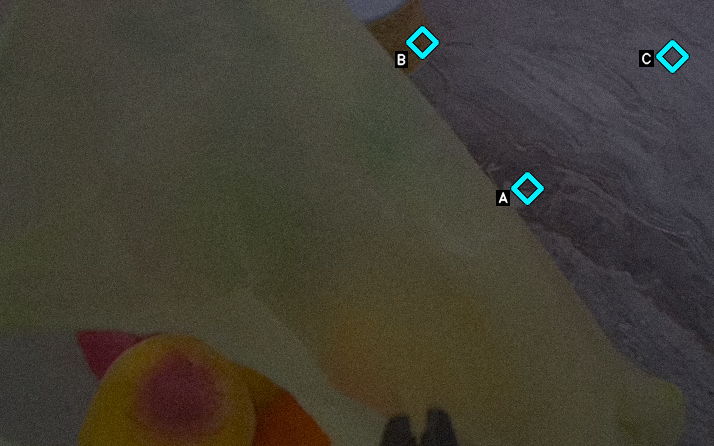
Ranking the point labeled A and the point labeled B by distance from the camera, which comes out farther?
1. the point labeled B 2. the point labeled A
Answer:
1
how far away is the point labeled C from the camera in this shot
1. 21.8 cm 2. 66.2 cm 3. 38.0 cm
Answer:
3
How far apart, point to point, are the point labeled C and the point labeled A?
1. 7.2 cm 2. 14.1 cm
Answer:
2
